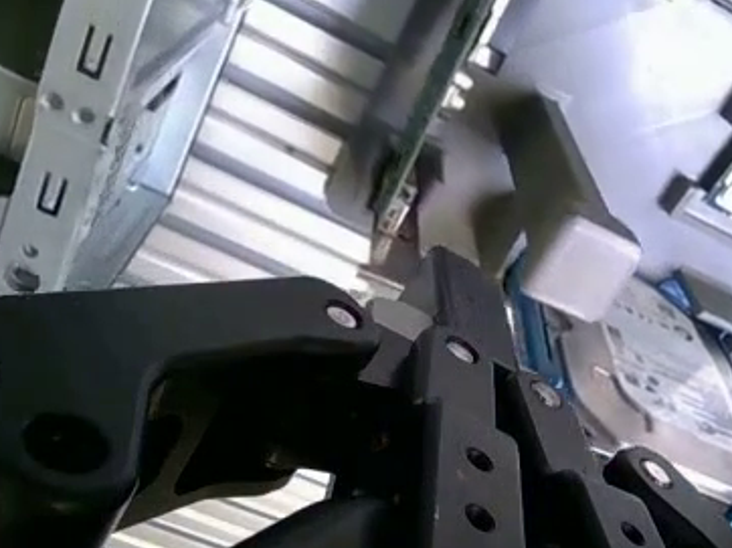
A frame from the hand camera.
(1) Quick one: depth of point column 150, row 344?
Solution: 87 mm
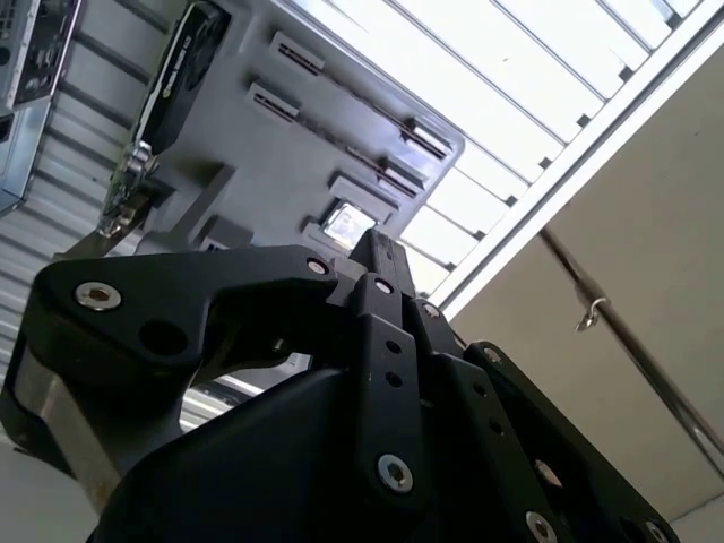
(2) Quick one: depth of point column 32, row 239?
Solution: 390 mm
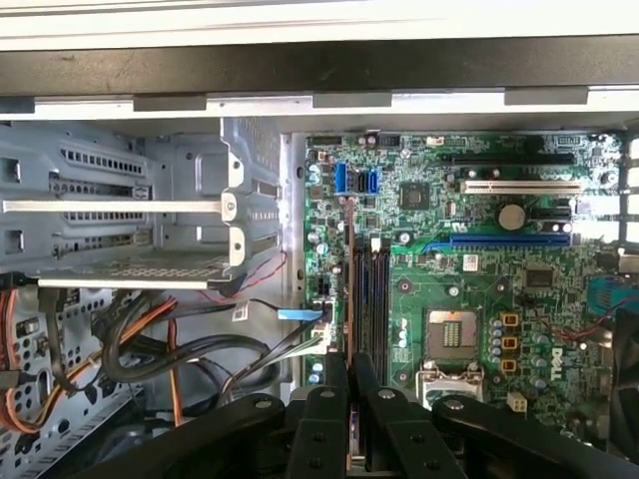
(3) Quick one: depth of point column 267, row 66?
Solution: 156 mm
